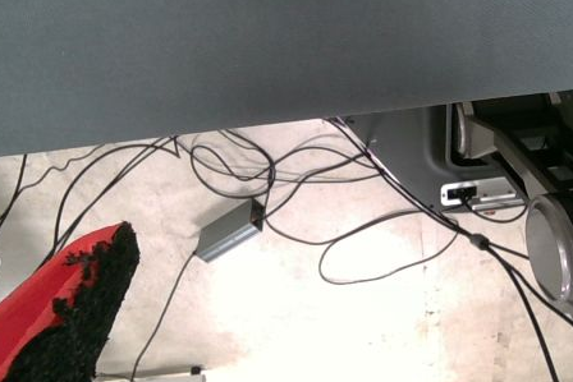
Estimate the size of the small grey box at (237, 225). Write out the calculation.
Actual size ≈ 22.1 cm
Endpoints: (197, 252), (263, 208)
Size in pixels = sqrt((263 - 197)^2 + (252 - 208)^2) = 79 px
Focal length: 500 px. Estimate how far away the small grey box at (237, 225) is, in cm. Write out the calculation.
Depth = focal length * actual size / size in pixels = 500 * 22.1 / 79 = 139.9 cm
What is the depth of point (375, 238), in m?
1.501
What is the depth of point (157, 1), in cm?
16.6
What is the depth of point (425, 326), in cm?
180.0
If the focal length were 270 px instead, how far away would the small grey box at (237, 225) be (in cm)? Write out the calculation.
Depth = focal length * actual size / size in pixels = 270 * 22.1 / 79 = 75.5 cm
